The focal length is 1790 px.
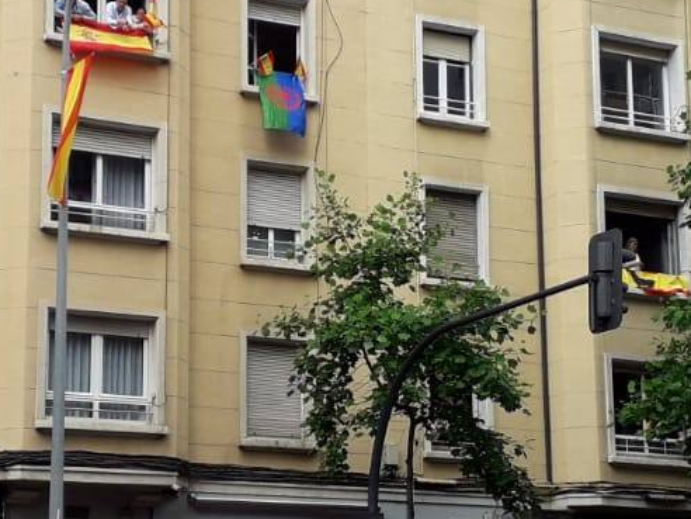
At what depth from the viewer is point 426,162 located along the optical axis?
98.9 ft

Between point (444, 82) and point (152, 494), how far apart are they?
928 cm

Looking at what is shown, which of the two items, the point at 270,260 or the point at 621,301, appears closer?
the point at 621,301

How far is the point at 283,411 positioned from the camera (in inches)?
1117

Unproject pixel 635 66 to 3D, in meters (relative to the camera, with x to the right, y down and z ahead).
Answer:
(5.12, -3.40, 31.89)

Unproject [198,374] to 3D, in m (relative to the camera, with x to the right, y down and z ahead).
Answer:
(-2.27, 1.78, 27.59)

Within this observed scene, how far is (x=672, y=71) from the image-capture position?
31850mm

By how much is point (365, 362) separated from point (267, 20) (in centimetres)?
609

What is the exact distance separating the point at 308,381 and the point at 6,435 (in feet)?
15.3

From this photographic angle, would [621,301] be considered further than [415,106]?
No

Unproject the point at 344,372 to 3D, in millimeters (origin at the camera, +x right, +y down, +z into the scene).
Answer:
(-15, 1655, 26317)

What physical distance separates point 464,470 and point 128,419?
16.8 feet

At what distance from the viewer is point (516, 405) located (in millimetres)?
25859

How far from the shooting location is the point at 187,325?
27.4 m

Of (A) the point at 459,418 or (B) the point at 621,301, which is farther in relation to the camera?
(A) the point at 459,418

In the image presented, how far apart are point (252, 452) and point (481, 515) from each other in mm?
4016

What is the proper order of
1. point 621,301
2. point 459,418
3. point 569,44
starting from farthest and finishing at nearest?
point 569,44 > point 459,418 > point 621,301

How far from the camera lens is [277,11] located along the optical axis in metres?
29.8

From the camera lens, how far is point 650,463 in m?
29.7

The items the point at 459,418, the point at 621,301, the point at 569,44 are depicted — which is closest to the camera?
the point at 621,301

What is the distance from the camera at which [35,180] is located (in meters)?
26.2

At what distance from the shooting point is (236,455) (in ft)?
90.4

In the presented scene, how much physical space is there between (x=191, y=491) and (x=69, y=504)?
194 centimetres
